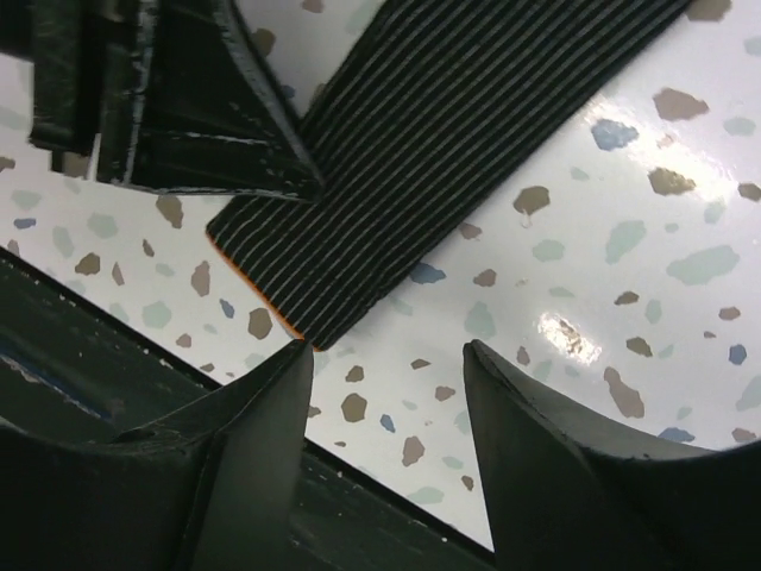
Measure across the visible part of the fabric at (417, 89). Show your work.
Real size ≈ 8.4 cm
Edges: (365, 34), (504, 179)
Apparent size = sqrt((504 - 365)^2 + (179 - 34)^2) = 201 px
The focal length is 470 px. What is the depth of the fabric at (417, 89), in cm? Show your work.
Depth = focal length * real size / apparent size = 470 * 8.4 / 201 = 19.6 cm
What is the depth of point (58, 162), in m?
0.140
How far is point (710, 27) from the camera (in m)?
0.180
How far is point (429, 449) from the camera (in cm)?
26.0
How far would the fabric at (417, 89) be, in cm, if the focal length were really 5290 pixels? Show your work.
Depth = focal length * real size / apparent size = 5290 * 8.4 / 201 = 221.1 cm
